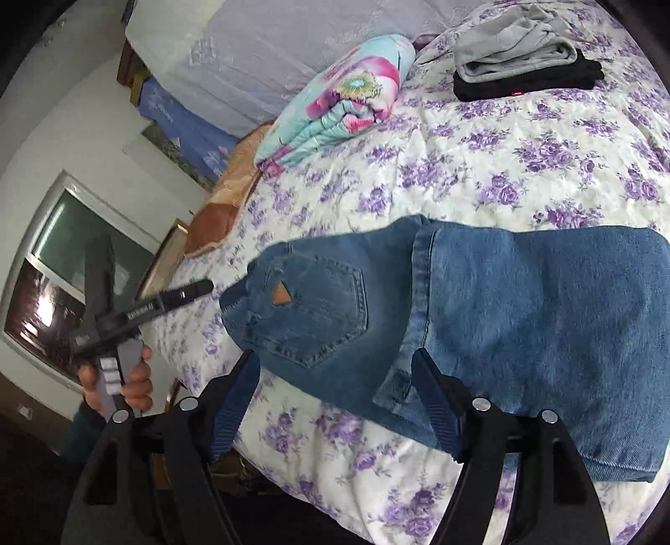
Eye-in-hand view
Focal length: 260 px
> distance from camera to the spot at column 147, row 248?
around 53.0 in
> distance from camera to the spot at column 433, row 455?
around 5.5 in
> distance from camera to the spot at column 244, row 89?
around 30.4 in
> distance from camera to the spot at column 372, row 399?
around 6.5 in
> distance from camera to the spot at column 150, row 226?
around 52.4 in
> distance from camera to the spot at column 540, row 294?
around 4.6 in
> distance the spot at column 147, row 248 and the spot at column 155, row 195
around 14.1 in
